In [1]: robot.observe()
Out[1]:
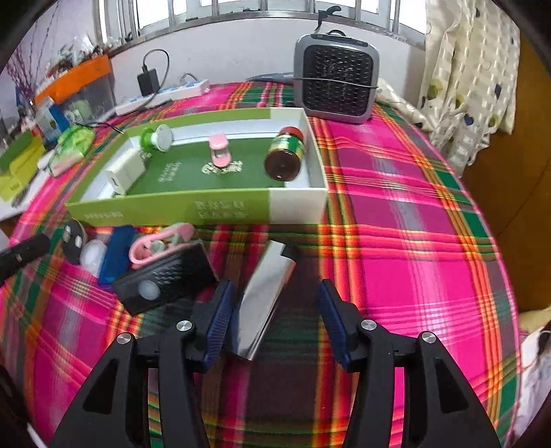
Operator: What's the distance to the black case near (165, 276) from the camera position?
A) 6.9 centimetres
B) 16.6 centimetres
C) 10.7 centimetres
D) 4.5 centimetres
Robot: C
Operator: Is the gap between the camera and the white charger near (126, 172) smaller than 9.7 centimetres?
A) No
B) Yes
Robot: A
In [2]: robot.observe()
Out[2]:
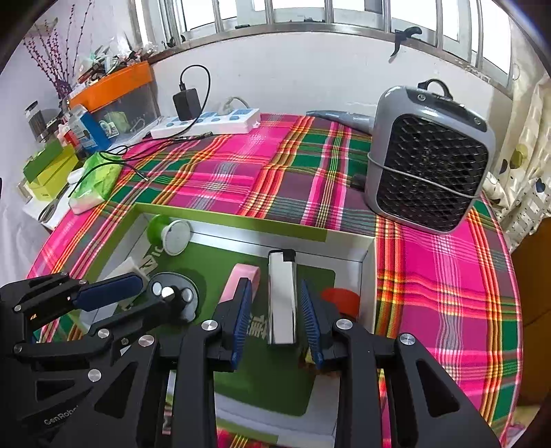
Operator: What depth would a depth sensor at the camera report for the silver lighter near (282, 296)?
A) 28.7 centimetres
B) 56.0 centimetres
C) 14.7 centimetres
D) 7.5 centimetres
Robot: C
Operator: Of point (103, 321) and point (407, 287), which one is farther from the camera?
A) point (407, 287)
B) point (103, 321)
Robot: A
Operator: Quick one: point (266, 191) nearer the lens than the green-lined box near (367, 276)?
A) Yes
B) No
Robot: B
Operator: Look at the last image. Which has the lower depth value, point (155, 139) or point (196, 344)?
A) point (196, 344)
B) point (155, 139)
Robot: A
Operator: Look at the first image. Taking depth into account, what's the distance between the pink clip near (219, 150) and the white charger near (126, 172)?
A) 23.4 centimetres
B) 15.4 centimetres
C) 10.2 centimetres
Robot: C
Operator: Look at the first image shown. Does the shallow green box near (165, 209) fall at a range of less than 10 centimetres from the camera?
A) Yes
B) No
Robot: B
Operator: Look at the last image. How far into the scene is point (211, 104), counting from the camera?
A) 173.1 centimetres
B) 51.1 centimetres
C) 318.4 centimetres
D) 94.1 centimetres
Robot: B
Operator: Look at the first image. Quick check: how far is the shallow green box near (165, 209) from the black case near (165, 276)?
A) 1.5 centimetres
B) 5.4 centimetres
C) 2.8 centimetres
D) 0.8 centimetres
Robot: B
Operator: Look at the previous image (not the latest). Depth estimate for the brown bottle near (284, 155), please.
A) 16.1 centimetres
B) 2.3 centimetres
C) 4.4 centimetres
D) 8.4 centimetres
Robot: A
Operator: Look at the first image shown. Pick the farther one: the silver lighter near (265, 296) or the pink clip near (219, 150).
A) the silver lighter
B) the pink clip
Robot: B
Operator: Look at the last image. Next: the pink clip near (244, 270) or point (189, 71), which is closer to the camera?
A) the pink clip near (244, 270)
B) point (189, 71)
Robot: A
